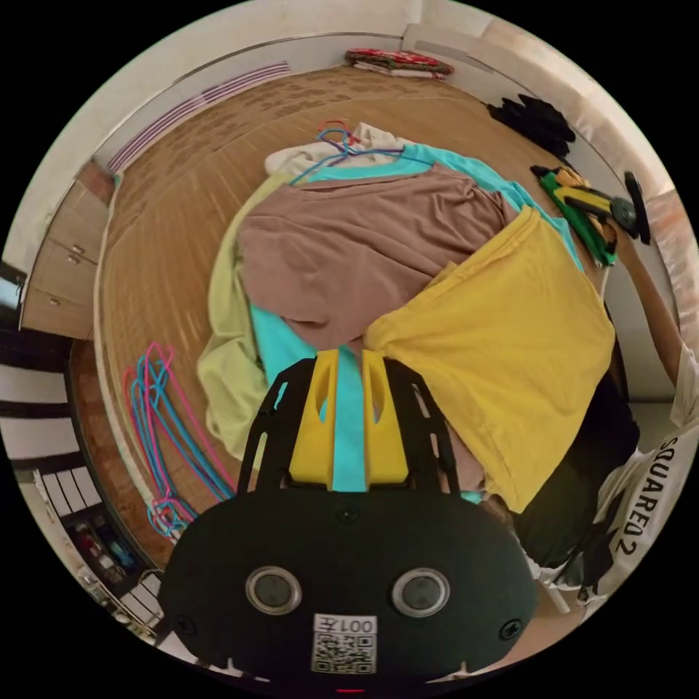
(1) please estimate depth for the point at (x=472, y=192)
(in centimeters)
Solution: Roughly 27.9 cm
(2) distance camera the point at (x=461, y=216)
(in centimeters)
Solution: Roughly 28.4 cm
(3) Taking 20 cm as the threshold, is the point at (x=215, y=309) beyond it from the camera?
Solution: Yes
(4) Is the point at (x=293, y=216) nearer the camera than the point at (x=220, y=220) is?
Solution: Yes
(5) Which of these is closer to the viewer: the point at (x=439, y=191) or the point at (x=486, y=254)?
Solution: The point at (x=486, y=254)
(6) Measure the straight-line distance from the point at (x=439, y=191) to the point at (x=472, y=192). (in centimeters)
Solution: Roughly 6.8 cm
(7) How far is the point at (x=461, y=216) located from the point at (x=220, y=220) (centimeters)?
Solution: Roughly 47.7 cm
